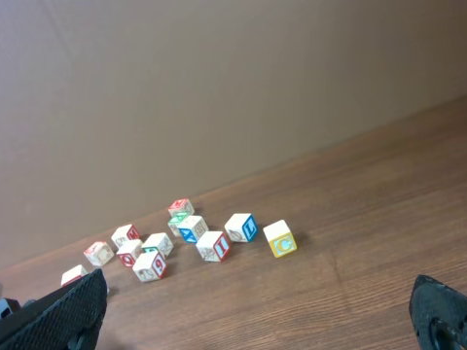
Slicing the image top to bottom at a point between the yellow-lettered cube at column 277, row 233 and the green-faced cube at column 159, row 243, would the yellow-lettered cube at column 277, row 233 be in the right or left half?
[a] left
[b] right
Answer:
b
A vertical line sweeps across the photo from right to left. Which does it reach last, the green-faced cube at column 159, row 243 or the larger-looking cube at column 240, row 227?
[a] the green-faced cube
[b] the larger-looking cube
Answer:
a
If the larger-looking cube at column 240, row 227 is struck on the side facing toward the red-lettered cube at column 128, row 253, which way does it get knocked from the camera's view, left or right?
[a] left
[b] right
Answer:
b
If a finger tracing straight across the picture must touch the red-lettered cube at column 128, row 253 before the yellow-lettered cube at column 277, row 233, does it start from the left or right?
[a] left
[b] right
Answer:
a
